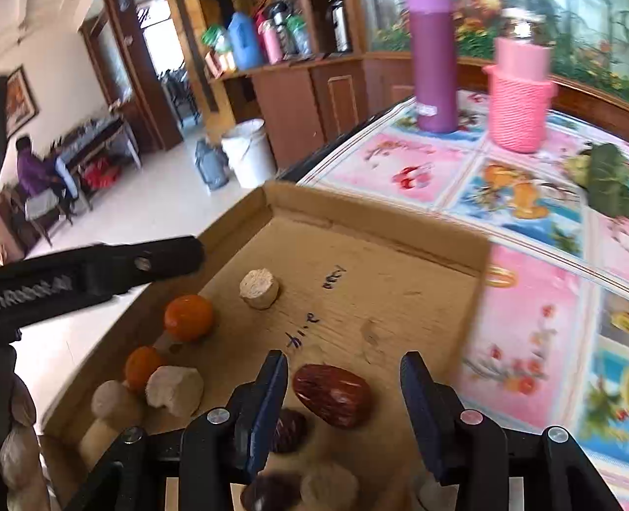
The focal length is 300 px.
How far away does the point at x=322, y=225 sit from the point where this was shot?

25.7 cm.

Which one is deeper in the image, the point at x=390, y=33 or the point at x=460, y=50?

The point at x=390, y=33.

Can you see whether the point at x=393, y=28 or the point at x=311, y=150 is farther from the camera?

The point at x=311, y=150.

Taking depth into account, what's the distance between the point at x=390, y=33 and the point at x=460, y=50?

32.7 cm.

